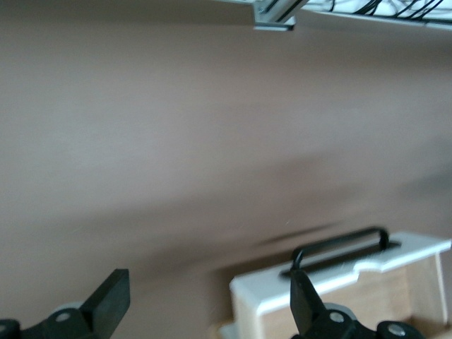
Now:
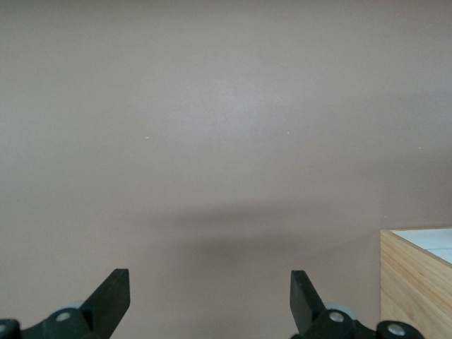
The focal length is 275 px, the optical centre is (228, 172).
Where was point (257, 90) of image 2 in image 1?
[26, 179]
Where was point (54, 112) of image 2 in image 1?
out of view
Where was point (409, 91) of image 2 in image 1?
[223, 168]
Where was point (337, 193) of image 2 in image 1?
[155, 294]
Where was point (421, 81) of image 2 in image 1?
[233, 157]
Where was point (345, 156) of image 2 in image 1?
[159, 249]
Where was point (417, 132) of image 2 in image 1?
[236, 211]
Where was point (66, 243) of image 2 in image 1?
out of view
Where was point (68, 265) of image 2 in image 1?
out of view
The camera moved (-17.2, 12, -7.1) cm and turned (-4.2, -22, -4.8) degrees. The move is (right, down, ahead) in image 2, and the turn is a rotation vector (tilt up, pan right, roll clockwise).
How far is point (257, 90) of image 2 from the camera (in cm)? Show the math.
In image 1: (26, 179)
Lens distortion: small
With the camera's turn undone = (26, 179) rotated by (4.2, 22, 4.8) degrees = (158, 149)
Parallax in x = 158 - 257 = -99 px
Pixels from centre = 158 - 228 = -70 px
Depth = (focal length * move right - pixels from centre * move ahead) / parallax = (275 * (-17.2) - (-70) * (-7.1)) / (-99) = (-4730 - 497) / (-99) = -5227 / (-99) = 52.8 cm
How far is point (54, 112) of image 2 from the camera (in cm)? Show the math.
In image 1: out of view, so can't triangulate
Depth by eye ~ 53.5 cm
